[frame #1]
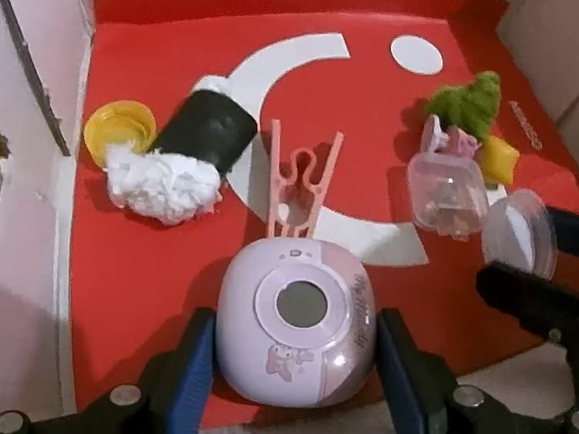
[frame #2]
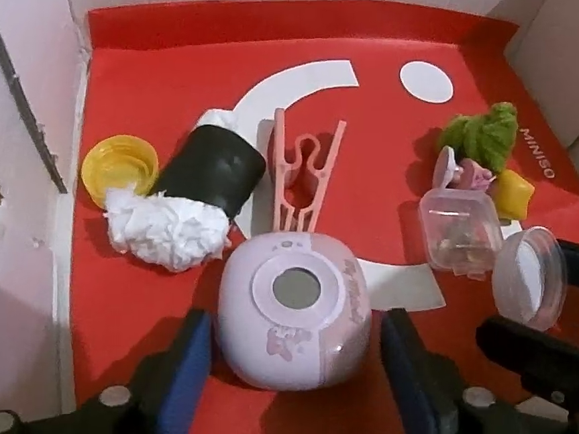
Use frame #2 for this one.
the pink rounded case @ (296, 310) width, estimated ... 4.2 centimeters
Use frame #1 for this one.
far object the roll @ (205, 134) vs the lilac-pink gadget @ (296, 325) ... the roll
